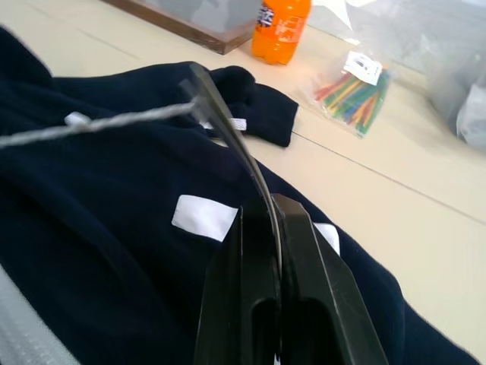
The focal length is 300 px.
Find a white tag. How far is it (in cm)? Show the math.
Position in the image: (360, 65)
Edges: (347, 59), (379, 75)
Size in pixels = sqrt((379 - 347)^2 + (75 - 59)^2) = 36 px
Physical size ≈ 4.7 cm
Distance = focal length * physical size / size in pixels = 300 * 4.7 / 36 = 39.2 cm
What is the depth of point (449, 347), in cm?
14.5
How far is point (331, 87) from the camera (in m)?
0.383
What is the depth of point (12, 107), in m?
0.175
